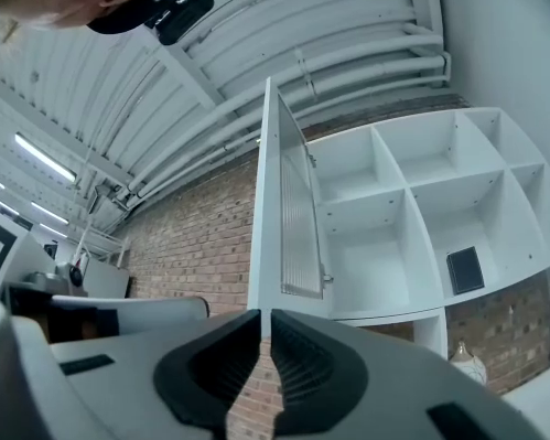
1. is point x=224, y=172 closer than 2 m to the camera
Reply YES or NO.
YES
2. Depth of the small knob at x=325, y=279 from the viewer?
around 0.39 m
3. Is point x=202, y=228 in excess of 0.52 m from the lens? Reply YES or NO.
YES
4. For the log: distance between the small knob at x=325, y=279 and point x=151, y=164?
around 1.88 m
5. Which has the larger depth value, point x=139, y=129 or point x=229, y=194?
point x=139, y=129
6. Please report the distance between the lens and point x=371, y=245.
around 0.58 m
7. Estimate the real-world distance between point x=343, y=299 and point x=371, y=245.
around 0.23 m
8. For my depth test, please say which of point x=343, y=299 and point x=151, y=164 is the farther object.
point x=151, y=164
